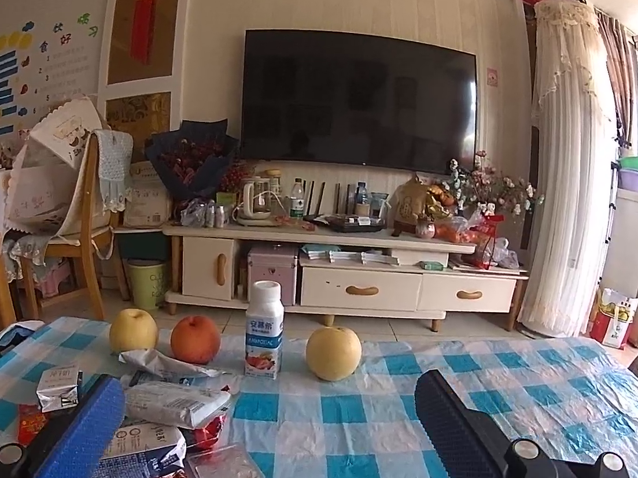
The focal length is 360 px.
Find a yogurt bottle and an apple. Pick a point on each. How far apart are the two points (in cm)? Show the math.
Yogurt bottle: at (265, 310), depth ≈ 47.7 cm
Apple: at (333, 349), depth ≈ 47.9 cm
Offset in the image plane ≈ 10.8 cm
Depth offset = 47.9 - 47.7 = 0.2 cm
Straight-line distance = √(offset in the image plane² + depth offset²) = √(10.8² + 0.2²) = 10.8 cm
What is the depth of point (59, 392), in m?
0.353
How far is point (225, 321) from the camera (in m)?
1.679
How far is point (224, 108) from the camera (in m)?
1.697
